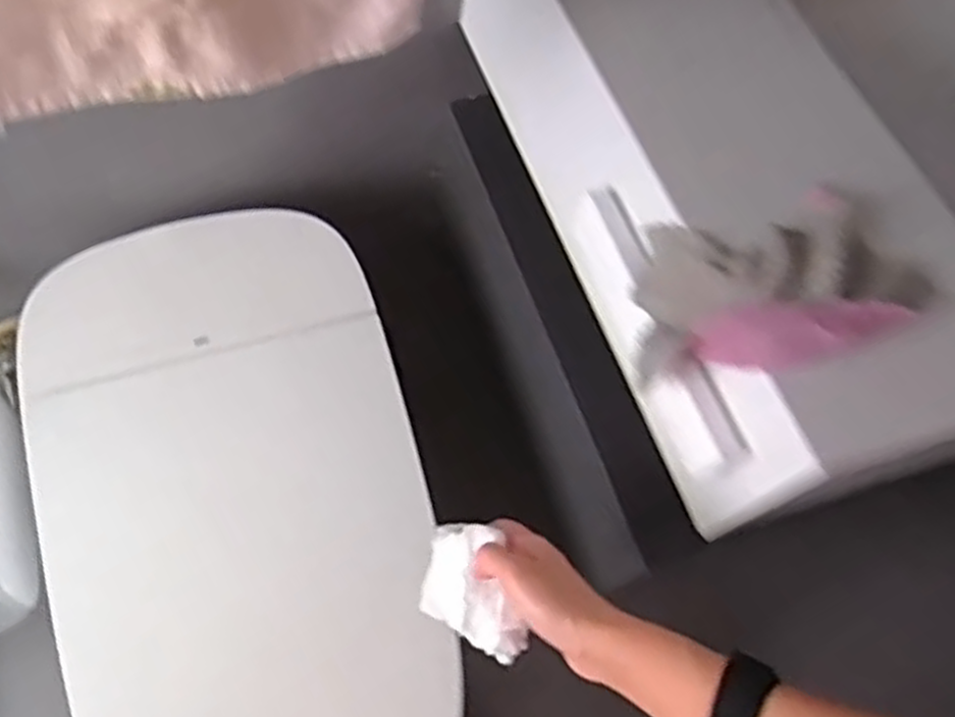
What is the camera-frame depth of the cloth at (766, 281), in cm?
52.0
